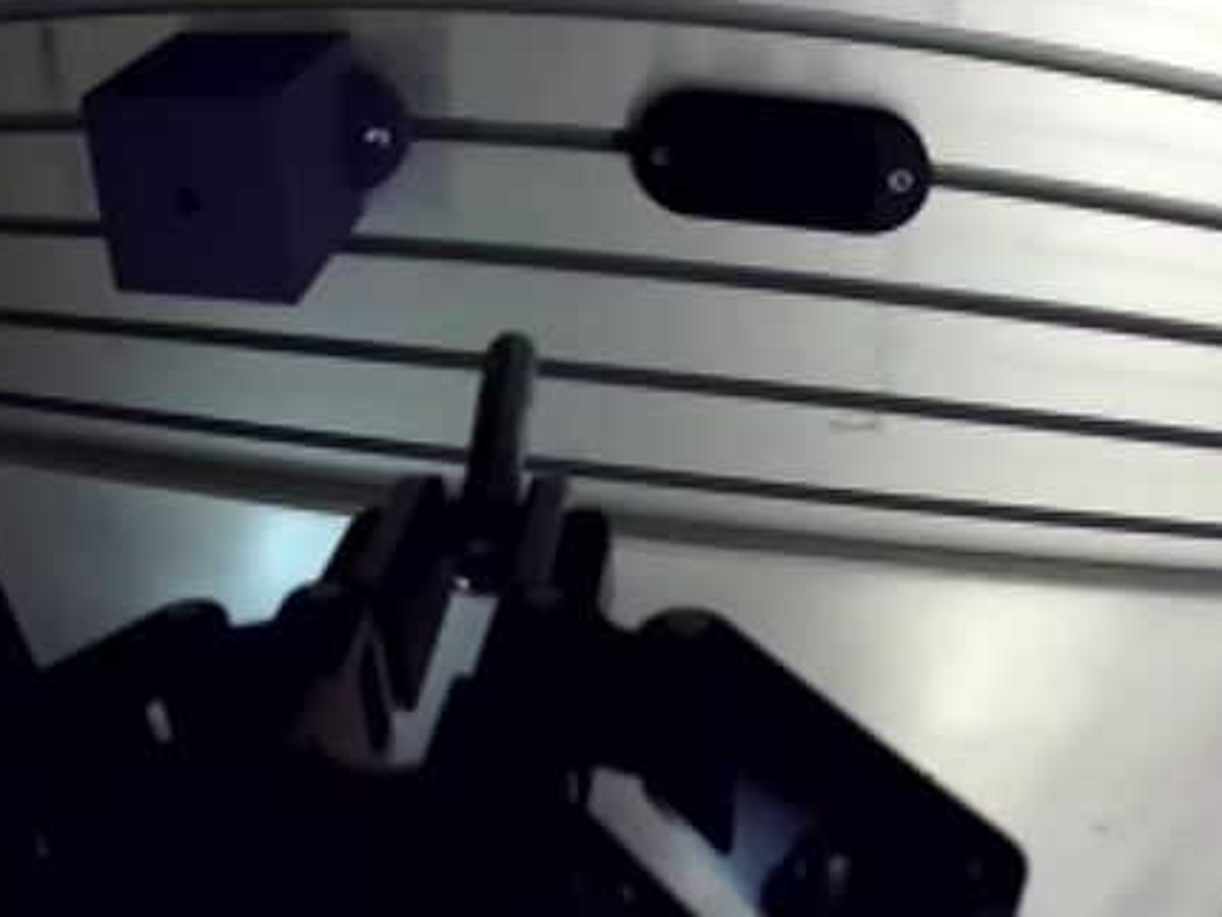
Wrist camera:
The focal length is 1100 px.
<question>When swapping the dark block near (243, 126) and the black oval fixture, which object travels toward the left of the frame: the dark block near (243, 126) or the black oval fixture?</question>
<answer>the black oval fixture</answer>
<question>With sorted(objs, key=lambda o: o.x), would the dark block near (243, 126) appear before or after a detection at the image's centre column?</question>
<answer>before</answer>
